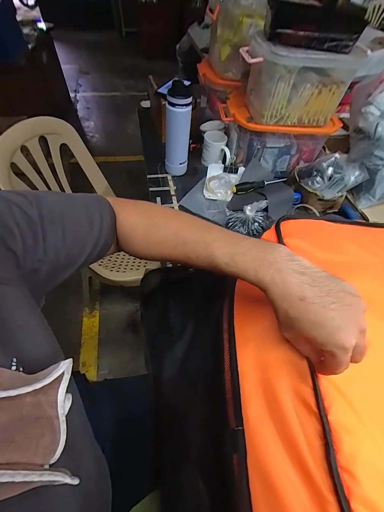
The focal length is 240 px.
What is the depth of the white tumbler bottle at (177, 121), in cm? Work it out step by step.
Edge pixels: (179, 79), (178, 176)
Physical span ≈ 29.7 cm
Span in pixels = √((179 − 178)² + (176 − 79)²) = 97 px
Distance from the camera = focal length × physical span / span in pixels = 240 × 29.7 / 97 = 73.5 cm
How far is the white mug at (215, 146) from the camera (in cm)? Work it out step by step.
Edge pixels: (215, 130), (215, 163)
Physical span ≈ 11.7 cm
Span in pixels = 163 − 130 = 33 px
Distance from the camera = focal length × physical span / span in pixels = 240 × 11.7 / 33 = 85.1 cm
